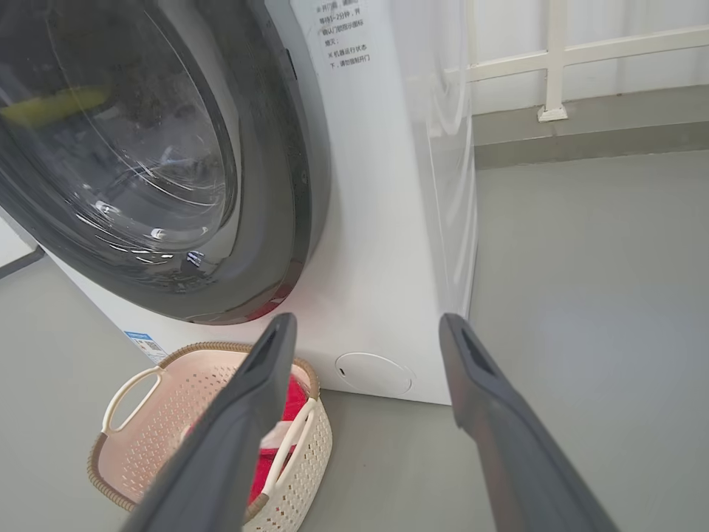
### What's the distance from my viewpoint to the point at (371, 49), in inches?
8.7 inches, roughly.

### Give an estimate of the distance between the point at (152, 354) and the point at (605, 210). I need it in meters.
I'd say 0.934 meters.

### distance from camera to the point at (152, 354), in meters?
I'd say 0.657 meters.

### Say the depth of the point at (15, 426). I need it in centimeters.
69.6 centimeters.

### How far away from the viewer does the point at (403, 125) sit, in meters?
Roughly 0.247 meters.

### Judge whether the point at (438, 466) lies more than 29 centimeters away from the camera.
yep

